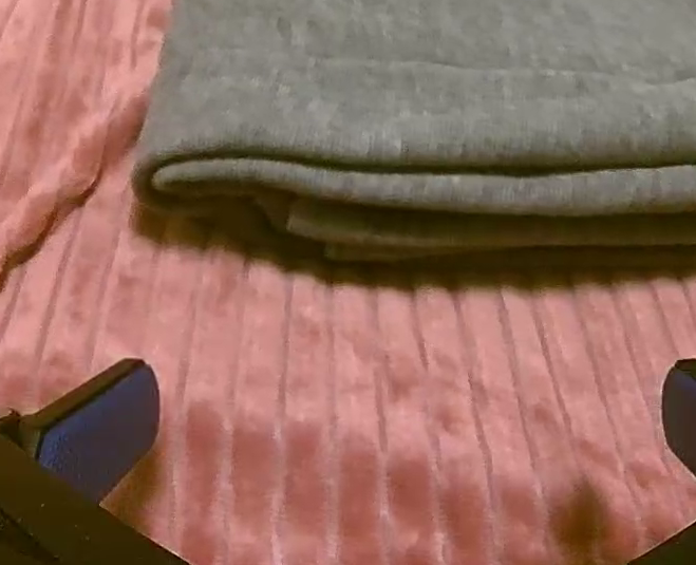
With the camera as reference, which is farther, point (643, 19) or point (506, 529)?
point (643, 19)

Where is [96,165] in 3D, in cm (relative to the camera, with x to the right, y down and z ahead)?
(-7.3, -3.2, 21.9)

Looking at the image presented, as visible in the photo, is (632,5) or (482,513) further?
(632,5)

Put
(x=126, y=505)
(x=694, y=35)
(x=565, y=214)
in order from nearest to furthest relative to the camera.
(x=126, y=505), (x=565, y=214), (x=694, y=35)

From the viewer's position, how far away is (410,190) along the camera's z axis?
0.191m

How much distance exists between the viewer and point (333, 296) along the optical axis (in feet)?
0.695

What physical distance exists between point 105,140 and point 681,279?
0.577 feet

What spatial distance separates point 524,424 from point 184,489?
83 millimetres

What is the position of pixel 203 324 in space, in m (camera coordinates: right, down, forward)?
(-0.037, 0.011, 0.200)

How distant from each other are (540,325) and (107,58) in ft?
0.528

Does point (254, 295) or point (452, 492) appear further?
point (254, 295)

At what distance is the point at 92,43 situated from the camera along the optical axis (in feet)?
0.806

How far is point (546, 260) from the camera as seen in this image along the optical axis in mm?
222

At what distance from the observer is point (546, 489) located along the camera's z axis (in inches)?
7.13

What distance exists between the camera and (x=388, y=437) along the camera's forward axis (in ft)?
0.615

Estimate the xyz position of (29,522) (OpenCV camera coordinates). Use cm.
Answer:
(-3.3, 2.6, 7.6)

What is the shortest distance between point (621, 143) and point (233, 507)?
0.128 metres

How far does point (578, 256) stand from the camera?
22.3 cm

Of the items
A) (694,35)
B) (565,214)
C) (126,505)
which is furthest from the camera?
(694,35)

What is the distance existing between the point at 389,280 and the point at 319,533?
75mm

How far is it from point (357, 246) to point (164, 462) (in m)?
0.075

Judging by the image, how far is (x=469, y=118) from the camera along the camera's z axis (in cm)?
19.1

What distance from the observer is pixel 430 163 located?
190 millimetres
